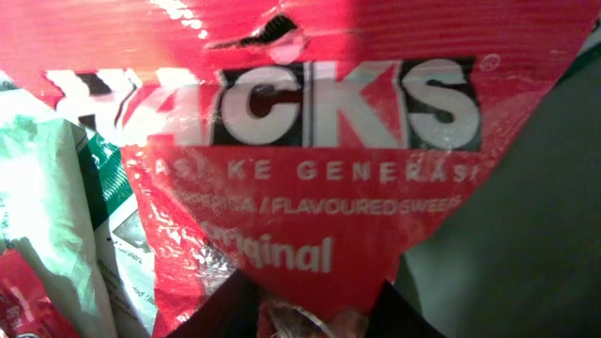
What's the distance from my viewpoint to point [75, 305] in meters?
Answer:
0.096 m
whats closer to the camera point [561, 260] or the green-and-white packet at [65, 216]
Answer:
The green-and-white packet at [65, 216]
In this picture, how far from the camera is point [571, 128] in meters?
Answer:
0.101 m
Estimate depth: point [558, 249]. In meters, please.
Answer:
0.115 m
